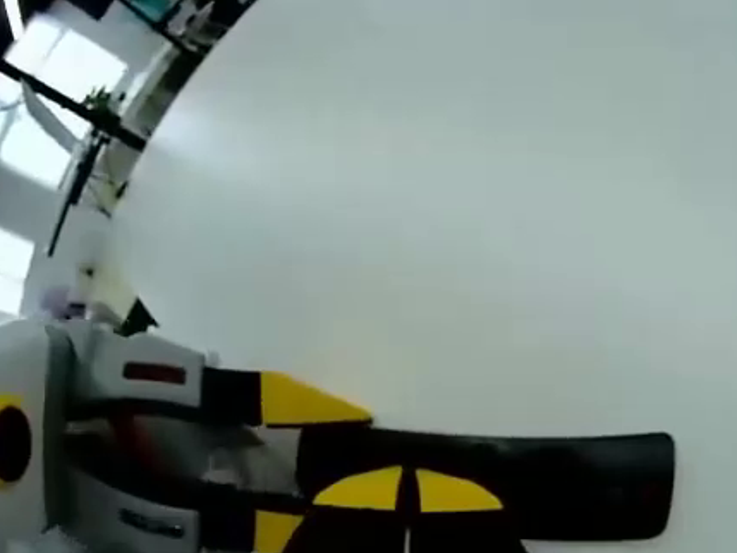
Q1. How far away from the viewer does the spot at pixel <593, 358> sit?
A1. about 0.115 meters

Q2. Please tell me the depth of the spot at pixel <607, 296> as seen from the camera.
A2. about 0.119 meters

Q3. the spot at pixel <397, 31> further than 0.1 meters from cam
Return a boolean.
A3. true

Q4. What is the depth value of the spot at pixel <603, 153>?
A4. about 0.136 meters

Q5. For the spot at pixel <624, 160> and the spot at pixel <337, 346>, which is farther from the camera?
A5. the spot at pixel <337, 346>

